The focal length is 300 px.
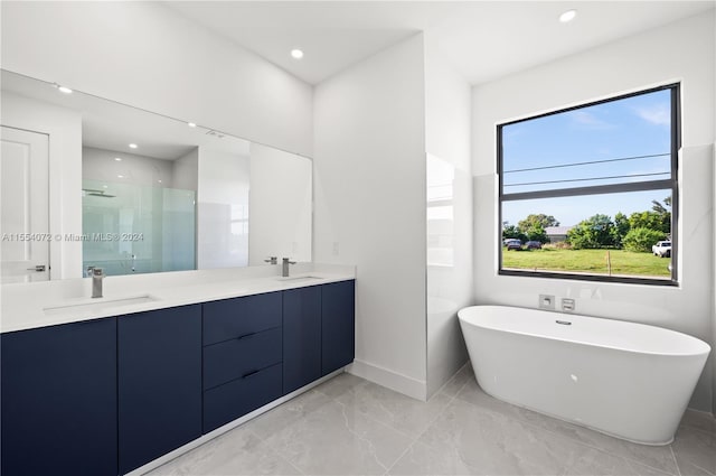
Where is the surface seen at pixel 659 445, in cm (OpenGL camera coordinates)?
(174, -120, -172)

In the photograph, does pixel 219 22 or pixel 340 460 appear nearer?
pixel 340 460

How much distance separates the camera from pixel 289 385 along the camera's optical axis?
2.14 meters

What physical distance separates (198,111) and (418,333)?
231cm

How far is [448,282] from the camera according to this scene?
253cm

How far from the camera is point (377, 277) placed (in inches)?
98.8

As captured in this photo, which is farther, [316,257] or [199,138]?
[316,257]

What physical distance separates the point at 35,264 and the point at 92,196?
1.43ft

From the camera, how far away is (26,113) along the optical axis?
4.97 ft

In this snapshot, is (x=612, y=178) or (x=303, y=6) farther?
(x=612, y=178)

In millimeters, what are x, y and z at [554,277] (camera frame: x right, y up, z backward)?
(1787, -356, -2705)

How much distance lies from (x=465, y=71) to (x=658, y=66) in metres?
1.37

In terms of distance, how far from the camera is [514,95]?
282 cm

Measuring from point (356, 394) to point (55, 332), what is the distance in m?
1.83

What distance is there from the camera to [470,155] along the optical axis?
3012mm

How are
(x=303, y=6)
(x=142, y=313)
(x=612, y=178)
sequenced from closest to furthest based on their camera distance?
(x=142, y=313) < (x=303, y=6) < (x=612, y=178)

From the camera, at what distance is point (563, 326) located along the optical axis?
246 centimetres

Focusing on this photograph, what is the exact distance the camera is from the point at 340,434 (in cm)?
182

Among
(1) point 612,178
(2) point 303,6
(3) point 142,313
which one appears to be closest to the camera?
(3) point 142,313

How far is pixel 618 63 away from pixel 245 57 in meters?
2.96

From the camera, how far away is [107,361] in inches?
53.2

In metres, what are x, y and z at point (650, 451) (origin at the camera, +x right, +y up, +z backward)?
(1.64, -1.20, -1.67)

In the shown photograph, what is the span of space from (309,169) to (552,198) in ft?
7.70
